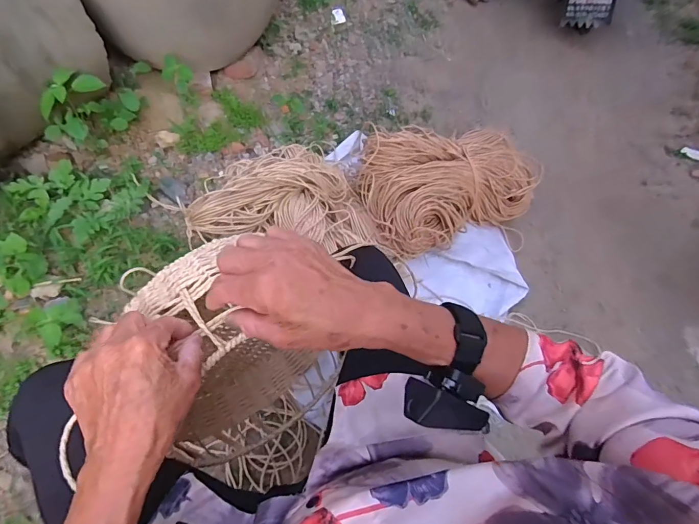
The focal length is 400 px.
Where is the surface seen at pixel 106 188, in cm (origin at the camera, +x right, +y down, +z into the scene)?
(-66.7, -20.3, 109.0)

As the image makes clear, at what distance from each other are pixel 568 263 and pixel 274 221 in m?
0.937

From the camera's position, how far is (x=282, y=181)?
101.1cm

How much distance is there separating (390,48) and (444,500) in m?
2.022

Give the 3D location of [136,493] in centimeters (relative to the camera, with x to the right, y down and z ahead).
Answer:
(-14.0, 15.1, 26.0)

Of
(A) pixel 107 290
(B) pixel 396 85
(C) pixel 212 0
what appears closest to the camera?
(A) pixel 107 290

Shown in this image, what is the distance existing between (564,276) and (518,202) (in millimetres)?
278

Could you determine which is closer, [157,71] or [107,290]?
[107,290]

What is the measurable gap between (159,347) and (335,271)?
148 millimetres

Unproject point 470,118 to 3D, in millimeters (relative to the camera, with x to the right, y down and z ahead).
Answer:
(547, -651, 1795)

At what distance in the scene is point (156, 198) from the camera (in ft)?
3.815

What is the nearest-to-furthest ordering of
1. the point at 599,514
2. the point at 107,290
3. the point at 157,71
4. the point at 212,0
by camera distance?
the point at 599,514, the point at 107,290, the point at 212,0, the point at 157,71

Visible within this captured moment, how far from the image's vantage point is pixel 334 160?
52.95 inches

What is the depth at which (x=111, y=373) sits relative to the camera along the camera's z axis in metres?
0.291

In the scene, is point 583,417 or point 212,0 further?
point 212,0

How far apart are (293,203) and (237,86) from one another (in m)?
0.800

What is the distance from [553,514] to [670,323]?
1.165 metres

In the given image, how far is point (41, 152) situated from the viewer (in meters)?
1.208

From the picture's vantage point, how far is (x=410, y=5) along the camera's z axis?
2157 mm

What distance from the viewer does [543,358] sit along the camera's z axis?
317mm

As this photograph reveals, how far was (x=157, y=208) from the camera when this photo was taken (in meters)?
1.163

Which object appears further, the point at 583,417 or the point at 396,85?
the point at 396,85

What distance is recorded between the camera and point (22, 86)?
3.232ft
